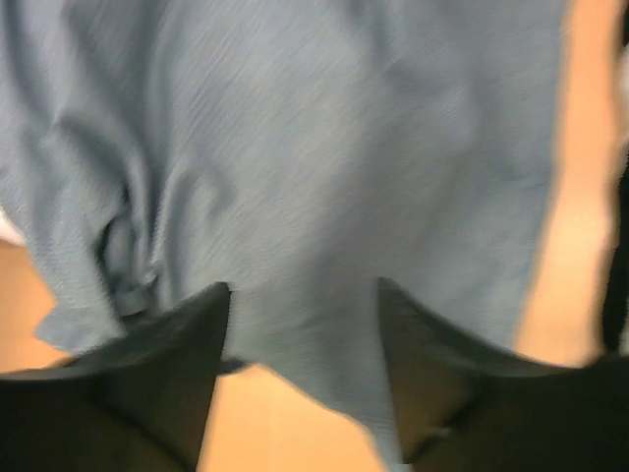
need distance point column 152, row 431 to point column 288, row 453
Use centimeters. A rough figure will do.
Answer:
About 33 centimeters.
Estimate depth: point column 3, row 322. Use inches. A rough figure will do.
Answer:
About 22 inches.
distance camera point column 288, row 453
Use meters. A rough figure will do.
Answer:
About 0.37 meters.
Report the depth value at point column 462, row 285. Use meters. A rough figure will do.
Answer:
About 0.32 meters.
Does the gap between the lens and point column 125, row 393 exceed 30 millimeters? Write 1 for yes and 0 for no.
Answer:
1
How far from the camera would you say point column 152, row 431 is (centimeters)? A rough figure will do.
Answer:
About 8 centimeters.
